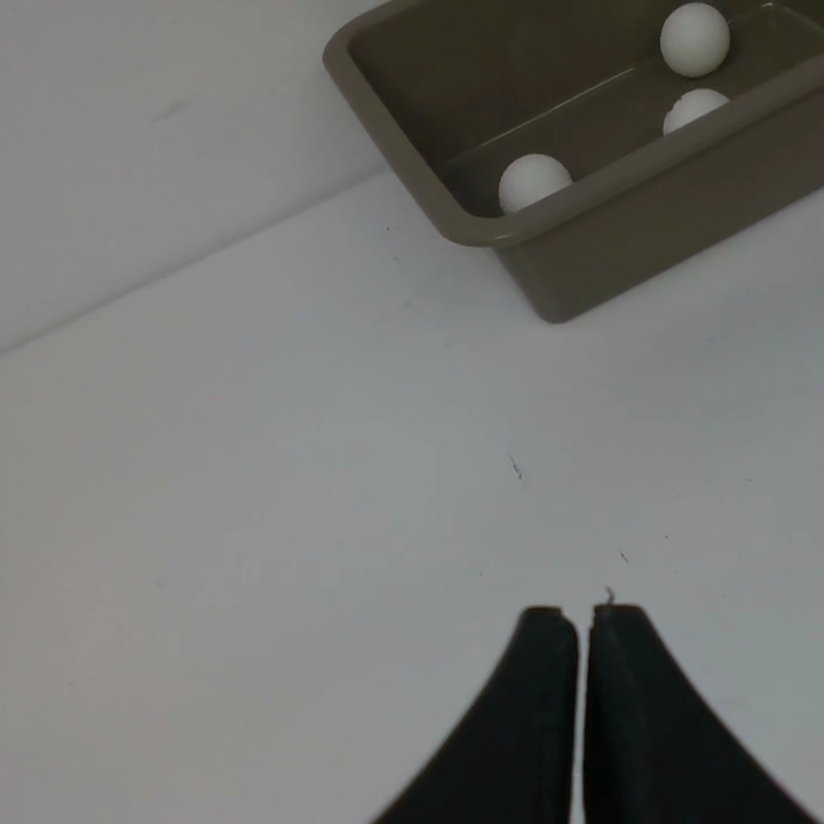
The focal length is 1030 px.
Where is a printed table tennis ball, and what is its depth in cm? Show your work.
Location: (704, 58)
Edges: (660, 40), (729, 40)
Apparent size = 729 − 660 = 69 px
Physical size ≈ 3.9 cm
Depth = focal length × physical size / apparent size = 1030 × 3.9 / 69 = 58.2 cm
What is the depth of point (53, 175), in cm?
54.6
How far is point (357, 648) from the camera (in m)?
0.42
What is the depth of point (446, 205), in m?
0.44
